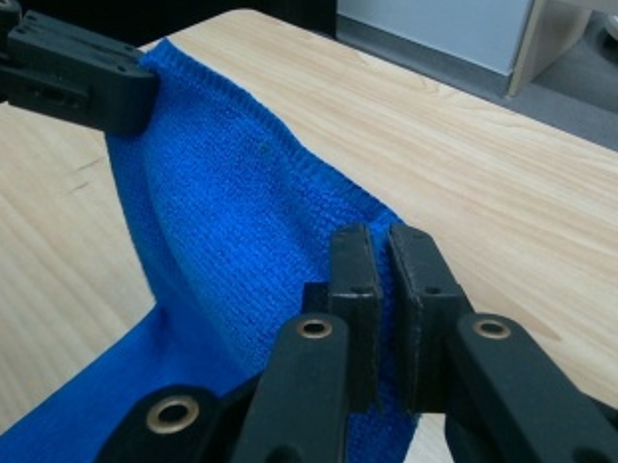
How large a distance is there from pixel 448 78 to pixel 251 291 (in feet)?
5.014

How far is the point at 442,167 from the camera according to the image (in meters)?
0.325

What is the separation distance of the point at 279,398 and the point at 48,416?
0.702ft

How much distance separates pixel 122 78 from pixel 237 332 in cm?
8.9

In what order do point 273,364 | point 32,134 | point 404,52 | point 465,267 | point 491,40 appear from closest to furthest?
point 273,364 → point 465,267 → point 32,134 → point 491,40 → point 404,52

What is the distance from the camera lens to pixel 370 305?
0.073 metres

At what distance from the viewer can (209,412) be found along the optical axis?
57 millimetres

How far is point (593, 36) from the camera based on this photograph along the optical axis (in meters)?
1.636

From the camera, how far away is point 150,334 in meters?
0.237

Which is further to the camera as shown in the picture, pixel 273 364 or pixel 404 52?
pixel 404 52

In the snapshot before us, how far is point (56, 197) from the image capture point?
32.9 cm

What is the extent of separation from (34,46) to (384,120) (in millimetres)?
285

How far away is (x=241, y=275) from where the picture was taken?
100 mm

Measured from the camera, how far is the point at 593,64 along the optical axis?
1.498 metres

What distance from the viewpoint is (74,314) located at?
260 mm

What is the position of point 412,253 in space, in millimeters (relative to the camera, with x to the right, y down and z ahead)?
(21, 4, 86)

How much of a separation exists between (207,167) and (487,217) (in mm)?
215

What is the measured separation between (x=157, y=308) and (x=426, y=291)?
0.660 feet

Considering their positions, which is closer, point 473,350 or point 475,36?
point 473,350

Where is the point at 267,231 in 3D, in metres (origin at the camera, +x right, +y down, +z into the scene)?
(-0.010, 0.000, 0.104)

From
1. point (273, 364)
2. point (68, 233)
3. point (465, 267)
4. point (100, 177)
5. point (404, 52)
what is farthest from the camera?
point (404, 52)

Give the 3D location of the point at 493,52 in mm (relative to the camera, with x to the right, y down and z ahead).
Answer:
(598, -578, 1351)
